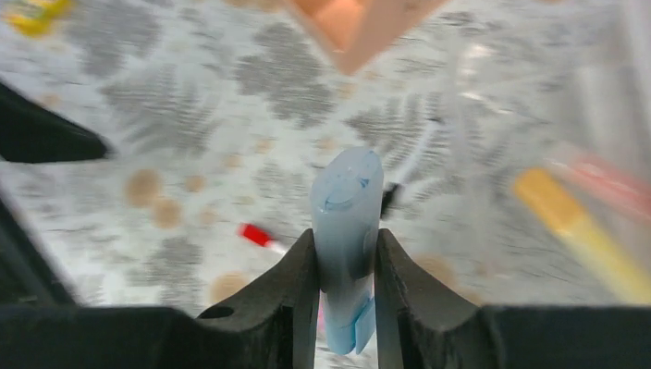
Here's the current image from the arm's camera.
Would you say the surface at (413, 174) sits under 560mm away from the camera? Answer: Yes
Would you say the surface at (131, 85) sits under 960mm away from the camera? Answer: Yes
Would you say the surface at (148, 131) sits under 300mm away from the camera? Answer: No
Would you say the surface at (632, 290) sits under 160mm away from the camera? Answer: No
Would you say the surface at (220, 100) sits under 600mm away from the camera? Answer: Yes
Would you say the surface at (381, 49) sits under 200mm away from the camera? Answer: No
